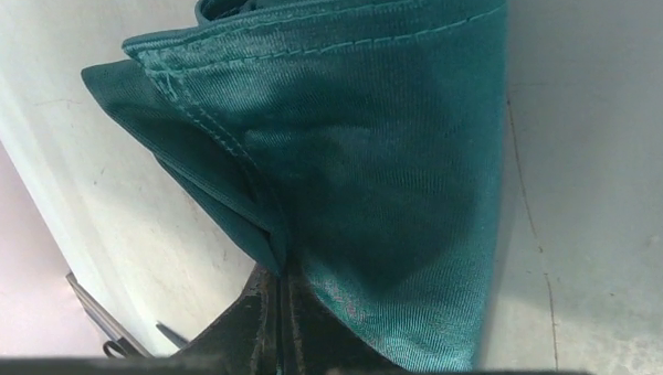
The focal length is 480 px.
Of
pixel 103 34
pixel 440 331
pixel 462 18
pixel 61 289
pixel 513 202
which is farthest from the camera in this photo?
pixel 61 289

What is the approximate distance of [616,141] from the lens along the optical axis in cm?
8.7

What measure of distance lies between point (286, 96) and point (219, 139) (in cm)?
2.3

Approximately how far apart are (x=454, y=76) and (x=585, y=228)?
0.132ft

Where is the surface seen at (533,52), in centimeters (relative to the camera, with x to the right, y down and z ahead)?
(3.6, -2.4, 9.0)

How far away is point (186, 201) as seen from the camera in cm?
23.3

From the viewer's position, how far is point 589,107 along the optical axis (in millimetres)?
88

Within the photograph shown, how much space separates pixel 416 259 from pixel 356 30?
0.186 feet

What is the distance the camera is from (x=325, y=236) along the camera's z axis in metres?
0.124

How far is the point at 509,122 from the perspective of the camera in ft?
0.325

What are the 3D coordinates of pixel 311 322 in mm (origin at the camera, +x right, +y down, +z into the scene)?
(-4, 27, 92)

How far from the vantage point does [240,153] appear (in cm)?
11.5

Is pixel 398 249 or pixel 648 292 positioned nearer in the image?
pixel 648 292

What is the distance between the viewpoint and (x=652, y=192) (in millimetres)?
87

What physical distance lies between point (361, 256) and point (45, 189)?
19.46 inches

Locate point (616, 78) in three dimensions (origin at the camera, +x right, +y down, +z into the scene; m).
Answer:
(0.046, -0.018, 0.083)

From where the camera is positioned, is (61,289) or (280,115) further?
(61,289)

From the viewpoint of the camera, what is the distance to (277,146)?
0.111 m

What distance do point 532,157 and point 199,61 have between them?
0.071 meters

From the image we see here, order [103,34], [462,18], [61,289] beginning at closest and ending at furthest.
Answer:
[462,18] < [103,34] < [61,289]

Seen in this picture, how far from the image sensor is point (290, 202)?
122 mm

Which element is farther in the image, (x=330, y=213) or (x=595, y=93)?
(x=330, y=213)

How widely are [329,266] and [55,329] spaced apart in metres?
0.802
